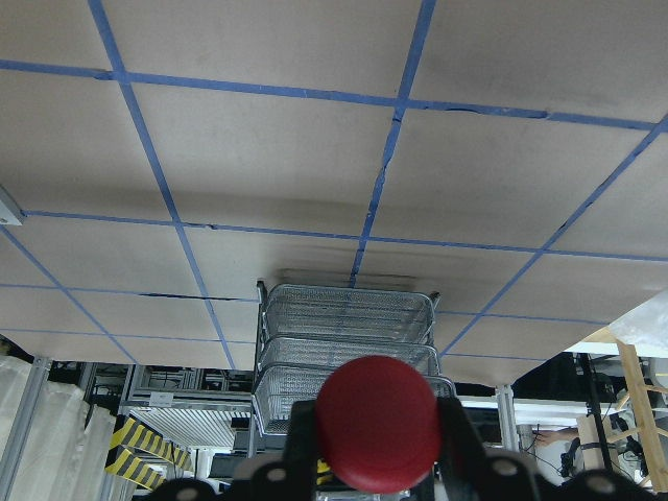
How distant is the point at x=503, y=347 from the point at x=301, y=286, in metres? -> About 0.497 metres.
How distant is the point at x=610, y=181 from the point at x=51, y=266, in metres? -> About 0.769 metres.
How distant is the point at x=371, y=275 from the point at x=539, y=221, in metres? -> About 0.249 metres.
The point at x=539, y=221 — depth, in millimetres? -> That's 579 millimetres.
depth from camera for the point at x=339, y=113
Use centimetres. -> Around 43.4 centimetres.
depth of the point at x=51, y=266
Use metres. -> Its depth is about 0.740 metres.
